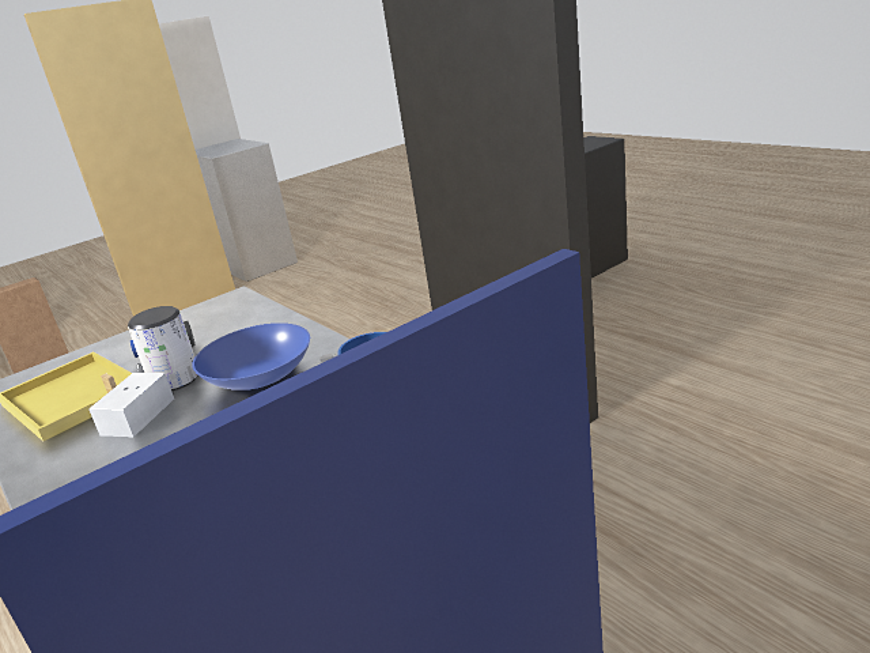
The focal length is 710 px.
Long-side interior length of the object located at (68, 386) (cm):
17.0
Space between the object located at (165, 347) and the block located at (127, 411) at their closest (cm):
1.4
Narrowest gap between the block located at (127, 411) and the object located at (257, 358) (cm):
3.8
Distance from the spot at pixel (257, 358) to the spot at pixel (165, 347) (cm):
13.9
